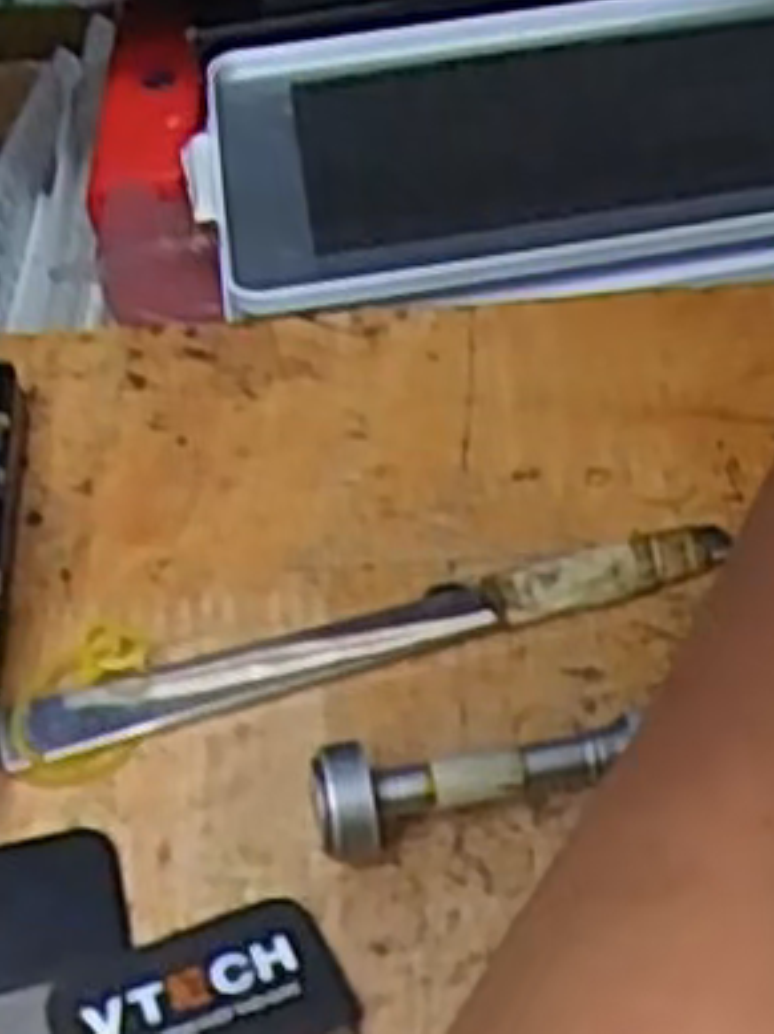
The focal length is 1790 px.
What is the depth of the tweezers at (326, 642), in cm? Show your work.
Edge pixels: (3, 744), (733, 540)
Actual size parallel to the image plane ~ 13.1 cm
Size in pixels = sqrt((733 - 3)**2 + (744 - 540)**2) = 758 px
Distance = focal length * actual size / size in pixels = 1790 * 13.1 / 758 = 30.9 cm
